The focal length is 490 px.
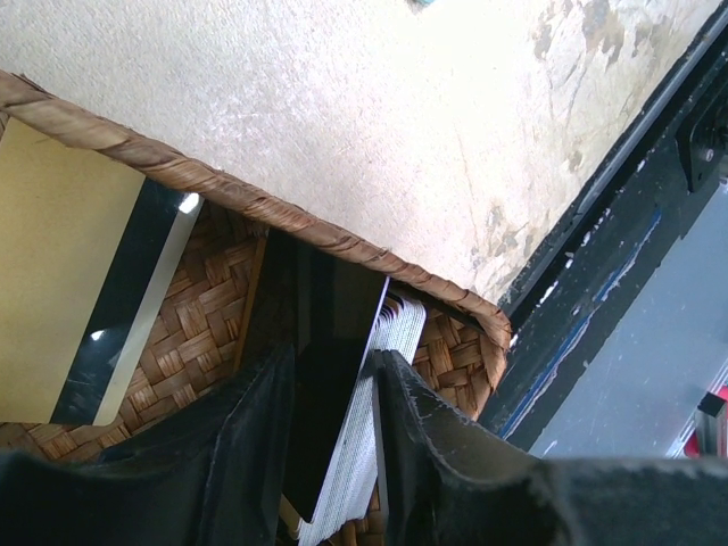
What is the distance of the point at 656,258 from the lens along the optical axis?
1.333ft

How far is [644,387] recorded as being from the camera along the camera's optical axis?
19.84 inches

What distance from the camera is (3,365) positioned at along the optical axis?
13.4cm

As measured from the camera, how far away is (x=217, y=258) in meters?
0.161

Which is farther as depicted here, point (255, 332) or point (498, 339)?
point (255, 332)

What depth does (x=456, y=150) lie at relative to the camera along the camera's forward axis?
0.225 meters

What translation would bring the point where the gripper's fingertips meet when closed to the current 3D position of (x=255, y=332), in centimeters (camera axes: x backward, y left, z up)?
(-2.0, 2.8, 0.5)

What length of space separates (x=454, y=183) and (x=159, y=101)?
0.449ft

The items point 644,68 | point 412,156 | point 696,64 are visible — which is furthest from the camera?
point 696,64

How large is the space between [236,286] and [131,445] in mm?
97

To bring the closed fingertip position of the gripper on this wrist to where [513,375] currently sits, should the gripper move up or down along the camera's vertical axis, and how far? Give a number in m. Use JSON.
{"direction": "down", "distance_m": 0.044}

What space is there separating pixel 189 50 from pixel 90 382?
0.104 metres

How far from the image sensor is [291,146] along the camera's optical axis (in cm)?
17.2

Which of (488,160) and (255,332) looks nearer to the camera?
(255,332)

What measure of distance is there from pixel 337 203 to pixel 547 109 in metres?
0.137

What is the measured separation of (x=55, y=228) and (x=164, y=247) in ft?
0.097

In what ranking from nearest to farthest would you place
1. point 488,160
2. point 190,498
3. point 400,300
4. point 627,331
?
point 190,498 < point 400,300 < point 488,160 < point 627,331

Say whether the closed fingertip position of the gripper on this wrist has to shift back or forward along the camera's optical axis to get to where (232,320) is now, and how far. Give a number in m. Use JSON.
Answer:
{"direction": "forward", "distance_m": 0.024}

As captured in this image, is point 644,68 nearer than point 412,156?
No

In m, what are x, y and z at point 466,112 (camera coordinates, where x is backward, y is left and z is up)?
(-0.221, -0.046, 0.072)

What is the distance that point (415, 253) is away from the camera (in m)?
0.232

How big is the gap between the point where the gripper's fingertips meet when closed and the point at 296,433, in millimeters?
26

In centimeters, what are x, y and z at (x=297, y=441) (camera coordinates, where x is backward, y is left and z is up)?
(-14.8, 2.0, -5.1)

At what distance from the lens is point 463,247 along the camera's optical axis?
0.254 m

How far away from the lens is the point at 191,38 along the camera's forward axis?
0.459 ft

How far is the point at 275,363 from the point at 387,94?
11.5 cm

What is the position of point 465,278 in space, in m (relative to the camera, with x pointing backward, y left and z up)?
(-0.264, -0.055, -0.003)
